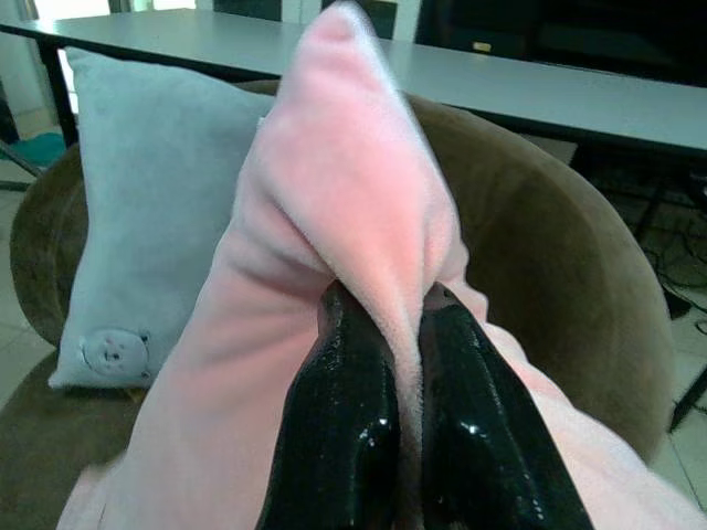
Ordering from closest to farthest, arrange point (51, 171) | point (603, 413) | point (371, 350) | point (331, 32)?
point (371, 350) → point (331, 32) → point (603, 413) → point (51, 171)

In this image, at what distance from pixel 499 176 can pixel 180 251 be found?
0.44 meters

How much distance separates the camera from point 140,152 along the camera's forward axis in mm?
494

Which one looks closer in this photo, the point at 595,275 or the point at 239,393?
the point at 239,393

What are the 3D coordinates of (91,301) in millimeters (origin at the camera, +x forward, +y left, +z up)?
(511, 304, -47)

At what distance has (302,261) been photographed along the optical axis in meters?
0.10

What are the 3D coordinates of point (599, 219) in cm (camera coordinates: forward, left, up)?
(56.2, -30.9, 5.3)

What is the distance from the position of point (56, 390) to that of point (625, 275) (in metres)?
0.72

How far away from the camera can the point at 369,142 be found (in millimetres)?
91

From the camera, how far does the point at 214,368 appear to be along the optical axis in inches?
4.92

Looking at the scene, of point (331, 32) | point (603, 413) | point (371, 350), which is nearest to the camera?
point (371, 350)

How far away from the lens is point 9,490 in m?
0.48

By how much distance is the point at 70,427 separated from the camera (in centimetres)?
53.6

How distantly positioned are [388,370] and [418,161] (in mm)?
46

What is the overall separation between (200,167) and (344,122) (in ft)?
1.49

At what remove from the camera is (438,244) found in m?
0.09

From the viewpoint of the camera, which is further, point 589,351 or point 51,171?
point 51,171

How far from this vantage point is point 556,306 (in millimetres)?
524

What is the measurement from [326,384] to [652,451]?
0.52m

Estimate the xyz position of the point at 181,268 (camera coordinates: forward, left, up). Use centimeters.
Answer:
(51.1, 19.9, -0.9)

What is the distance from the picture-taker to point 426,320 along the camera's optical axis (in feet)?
0.23

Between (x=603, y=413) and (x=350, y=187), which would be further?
(x=603, y=413)
